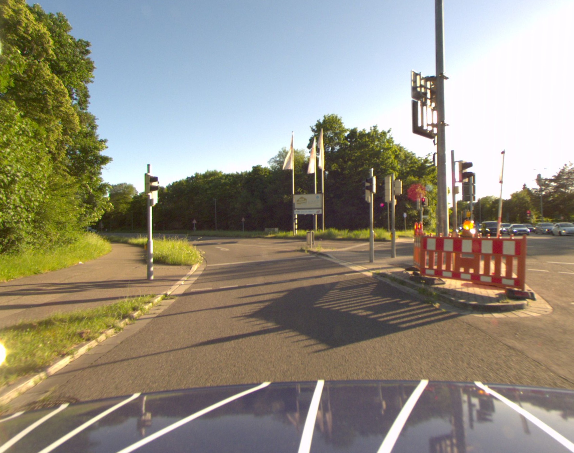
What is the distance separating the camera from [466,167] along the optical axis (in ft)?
26.1

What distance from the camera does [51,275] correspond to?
11.6 meters

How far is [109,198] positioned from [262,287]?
92.4 ft

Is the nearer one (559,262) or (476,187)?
(559,262)

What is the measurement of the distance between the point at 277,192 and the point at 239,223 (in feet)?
52.5

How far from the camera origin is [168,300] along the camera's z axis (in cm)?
782

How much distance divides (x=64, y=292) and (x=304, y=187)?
171 ft

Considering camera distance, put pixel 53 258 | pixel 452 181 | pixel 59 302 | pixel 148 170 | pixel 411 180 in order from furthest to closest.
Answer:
pixel 411 180, pixel 53 258, pixel 148 170, pixel 452 181, pixel 59 302

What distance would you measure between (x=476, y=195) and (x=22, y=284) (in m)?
38.8

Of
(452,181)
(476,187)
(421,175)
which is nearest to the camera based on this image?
(452,181)

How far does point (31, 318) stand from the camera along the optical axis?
642 cm

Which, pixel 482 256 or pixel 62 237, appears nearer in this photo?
pixel 482 256

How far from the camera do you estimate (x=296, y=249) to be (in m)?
19.8

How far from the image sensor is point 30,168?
1256 centimetres

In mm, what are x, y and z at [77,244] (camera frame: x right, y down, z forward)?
(-11348, 1027, 18503)

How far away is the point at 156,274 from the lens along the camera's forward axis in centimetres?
1158

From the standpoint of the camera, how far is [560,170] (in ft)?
205

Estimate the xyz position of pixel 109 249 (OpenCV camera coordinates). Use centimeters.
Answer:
(-1141, 150, 2176)

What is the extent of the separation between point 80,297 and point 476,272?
10977mm

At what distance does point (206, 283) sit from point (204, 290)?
1.07m

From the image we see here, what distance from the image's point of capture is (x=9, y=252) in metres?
13.4

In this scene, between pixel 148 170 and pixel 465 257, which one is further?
pixel 148 170

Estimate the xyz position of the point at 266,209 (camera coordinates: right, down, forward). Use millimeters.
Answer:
(-3635, -3640, 65804)
